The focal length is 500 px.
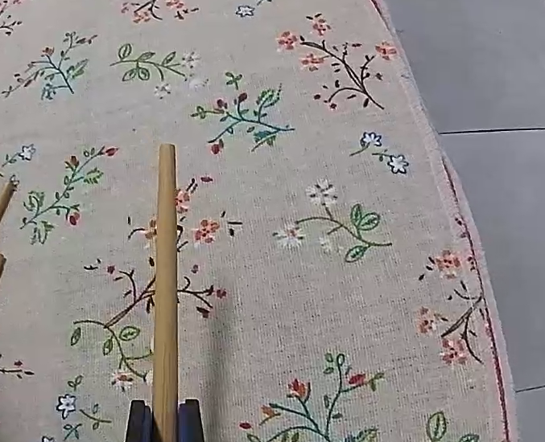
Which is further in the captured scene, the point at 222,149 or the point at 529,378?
the point at 529,378

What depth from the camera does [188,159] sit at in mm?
204

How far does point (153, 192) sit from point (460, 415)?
14.4 cm

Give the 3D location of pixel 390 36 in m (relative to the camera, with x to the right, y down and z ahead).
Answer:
(0.059, -0.088, 0.222)

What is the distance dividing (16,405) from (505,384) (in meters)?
0.18

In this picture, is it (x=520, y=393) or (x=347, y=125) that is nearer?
(x=347, y=125)

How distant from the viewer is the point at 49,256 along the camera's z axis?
192mm

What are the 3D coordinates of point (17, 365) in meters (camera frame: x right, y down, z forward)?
(-0.100, 0.056, 0.172)

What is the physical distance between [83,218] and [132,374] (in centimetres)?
7.1

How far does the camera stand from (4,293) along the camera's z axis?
0.19 m

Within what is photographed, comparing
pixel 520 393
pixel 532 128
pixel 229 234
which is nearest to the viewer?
pixel 229 234

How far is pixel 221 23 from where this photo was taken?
23.4 centimetres

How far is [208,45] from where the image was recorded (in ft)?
0.75

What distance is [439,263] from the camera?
0.562 ft

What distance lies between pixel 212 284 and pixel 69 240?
0.217 feet

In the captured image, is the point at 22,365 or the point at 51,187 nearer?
the point at 22,365

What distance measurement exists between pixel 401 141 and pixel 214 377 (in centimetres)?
11.6

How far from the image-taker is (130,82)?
0.23 meters

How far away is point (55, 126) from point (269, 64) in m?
0.10

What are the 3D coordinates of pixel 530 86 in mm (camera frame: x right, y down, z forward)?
(356, -190, 593)

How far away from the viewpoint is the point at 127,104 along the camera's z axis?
220mm

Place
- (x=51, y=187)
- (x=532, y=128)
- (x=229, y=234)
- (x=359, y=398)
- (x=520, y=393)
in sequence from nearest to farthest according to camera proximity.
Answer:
(x=359, y=398) < (x=229, y=234) < (x=51, y=187) < (x=520, y=393) < (x=532, y=128)

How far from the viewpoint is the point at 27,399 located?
0.542 ft
